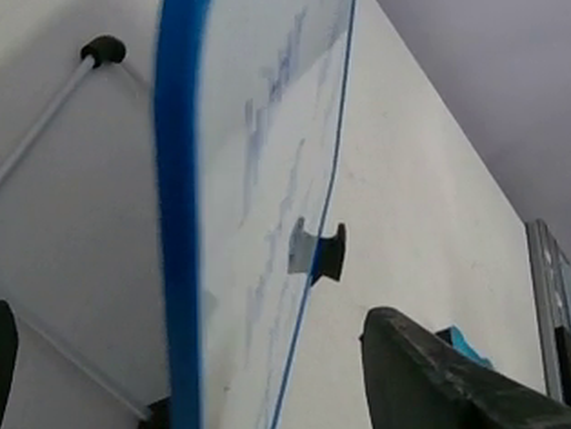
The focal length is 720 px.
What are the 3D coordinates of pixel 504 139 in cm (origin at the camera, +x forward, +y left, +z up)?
(91.7, -26.8, 9.2)

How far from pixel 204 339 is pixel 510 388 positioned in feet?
0.159

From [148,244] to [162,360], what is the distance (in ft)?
0.168

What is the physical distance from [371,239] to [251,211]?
1.176ft

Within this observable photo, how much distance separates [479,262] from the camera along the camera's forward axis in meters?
0.692

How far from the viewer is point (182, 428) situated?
0.129 metres

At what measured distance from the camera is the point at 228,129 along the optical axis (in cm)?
11.6

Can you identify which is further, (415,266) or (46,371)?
(415,266)

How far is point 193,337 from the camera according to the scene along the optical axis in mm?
115

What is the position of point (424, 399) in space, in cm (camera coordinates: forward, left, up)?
(10.5, -2.0, -2.7)

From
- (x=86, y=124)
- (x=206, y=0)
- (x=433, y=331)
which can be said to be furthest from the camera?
(x=433, y=331)

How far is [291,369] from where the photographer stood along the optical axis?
1.160ft

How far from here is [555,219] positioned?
0.977m

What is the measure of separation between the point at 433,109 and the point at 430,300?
0.300 m

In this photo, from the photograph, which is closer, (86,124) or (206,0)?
(206,0)

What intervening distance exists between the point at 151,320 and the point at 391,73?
48.9cm

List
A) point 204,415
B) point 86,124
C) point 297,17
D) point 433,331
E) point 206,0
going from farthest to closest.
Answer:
point 433,331 > point 86,124 > point 297,17 > point 204,415 > point 206,0

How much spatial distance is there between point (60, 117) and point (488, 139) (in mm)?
721

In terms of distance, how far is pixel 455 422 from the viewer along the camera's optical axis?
9.3 cm

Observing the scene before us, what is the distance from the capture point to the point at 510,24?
32.82 inches

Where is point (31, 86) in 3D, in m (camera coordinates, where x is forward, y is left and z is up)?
(0.279, 0.102, 0.052)

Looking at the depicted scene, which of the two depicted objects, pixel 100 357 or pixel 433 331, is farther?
pixel 433 331

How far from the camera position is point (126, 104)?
0.329 metres
